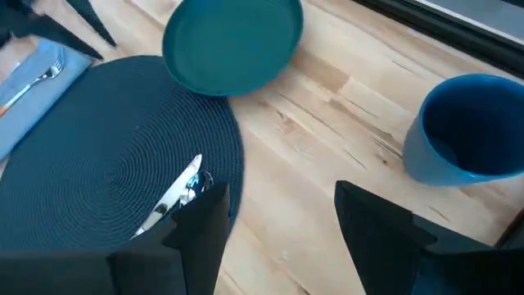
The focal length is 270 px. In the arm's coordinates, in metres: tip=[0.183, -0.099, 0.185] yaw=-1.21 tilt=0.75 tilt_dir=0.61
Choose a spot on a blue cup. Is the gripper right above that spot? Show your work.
Blue cup: at (471, 126)
Going straight down, the gripper lands at: (312, 229)
Error right in the image: about 0.155 m
Error up in the image: about 0.086 m
Image right, in the arm's axes = (cos(yaw), sin(yaw)) = (cos(-1.21), sin(-1.21)) = (0.353, -0.936)
Image up, in the arm's axes = (-sin(yaw), cos(yaw)) = (0.936, 0.353)
Move = error right * image right + error up * image up = 0.155 * (0.353, -0.936) + 0.086 * (0.936, 0.353) = (0.135, -0.115) m
Target = tip + move = (0.183, -0.099) + (0.135, -0.115) = (0.318, -0.214) m
Distance to move = sqrt(0.135^2 + (-0.115)^2) = 0.177 m
Lined up (within 0.02 m)? 0.177 >= 0.02, so no
